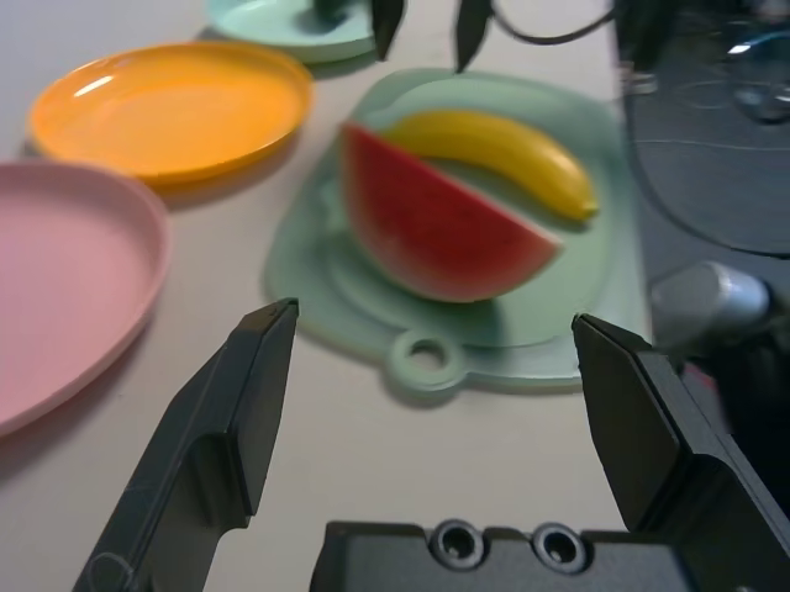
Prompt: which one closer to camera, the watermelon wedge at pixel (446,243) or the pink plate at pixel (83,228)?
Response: Looks like the watermelon wedge.

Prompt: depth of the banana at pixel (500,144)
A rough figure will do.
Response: Roughly 32 centimeters from the viewpoint.

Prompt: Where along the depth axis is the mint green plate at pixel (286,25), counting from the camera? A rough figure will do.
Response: 50 centimeters.

